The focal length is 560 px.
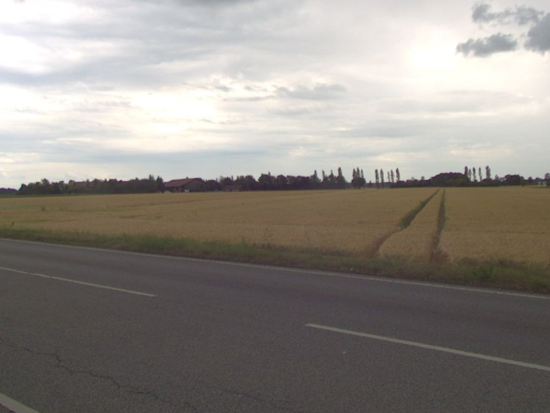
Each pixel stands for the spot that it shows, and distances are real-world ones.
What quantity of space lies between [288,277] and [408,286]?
230 cm

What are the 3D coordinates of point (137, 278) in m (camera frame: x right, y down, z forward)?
(-2.68, 1.34, 10.75)

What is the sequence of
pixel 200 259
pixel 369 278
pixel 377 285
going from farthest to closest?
1. pixel 200 259
2. pixel 369 278
3. pixel 377 285

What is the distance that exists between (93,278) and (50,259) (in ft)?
14.2

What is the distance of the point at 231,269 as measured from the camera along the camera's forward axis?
12.0m

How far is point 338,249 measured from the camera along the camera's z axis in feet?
52.4

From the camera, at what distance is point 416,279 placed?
10.3m

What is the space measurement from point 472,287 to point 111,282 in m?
6.28

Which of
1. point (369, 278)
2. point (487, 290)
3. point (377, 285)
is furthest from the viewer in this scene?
point (369, 278)

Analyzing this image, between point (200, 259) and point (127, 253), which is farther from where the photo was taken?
point (127, 253)

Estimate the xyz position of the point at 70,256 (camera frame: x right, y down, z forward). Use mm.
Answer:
(-5636, 1318, 15188)

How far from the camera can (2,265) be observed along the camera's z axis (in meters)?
12.8

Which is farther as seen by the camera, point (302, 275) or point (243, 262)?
point (243, 262)

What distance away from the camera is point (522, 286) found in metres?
9.24

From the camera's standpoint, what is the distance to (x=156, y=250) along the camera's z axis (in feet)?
50.8

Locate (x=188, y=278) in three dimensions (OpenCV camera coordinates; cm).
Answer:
(-163, 131, 1050)

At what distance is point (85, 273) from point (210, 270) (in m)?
2.56

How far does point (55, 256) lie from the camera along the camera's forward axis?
1497cm

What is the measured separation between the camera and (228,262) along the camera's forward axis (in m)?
13.3

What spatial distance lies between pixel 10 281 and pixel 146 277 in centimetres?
248

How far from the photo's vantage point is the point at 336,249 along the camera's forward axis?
16.1 meters

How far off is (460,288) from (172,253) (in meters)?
8.03

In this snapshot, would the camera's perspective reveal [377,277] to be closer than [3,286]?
No
